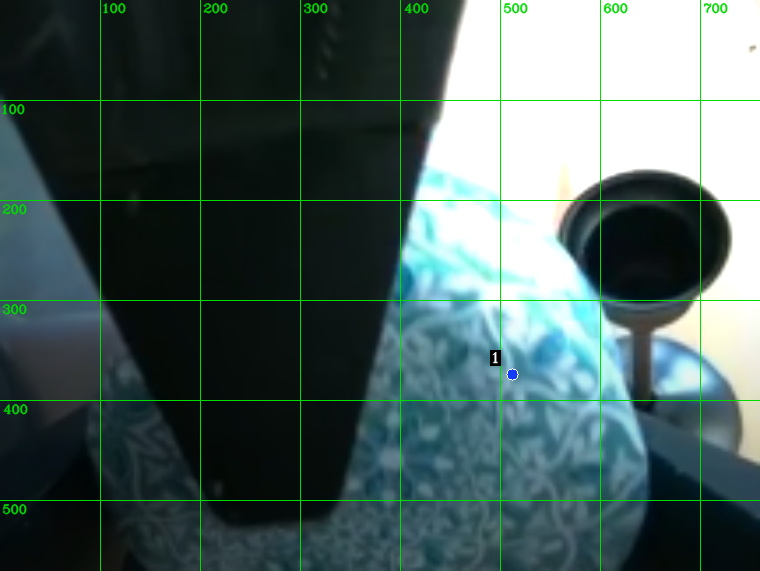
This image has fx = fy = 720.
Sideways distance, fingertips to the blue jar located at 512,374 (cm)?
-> 1.2 cm right
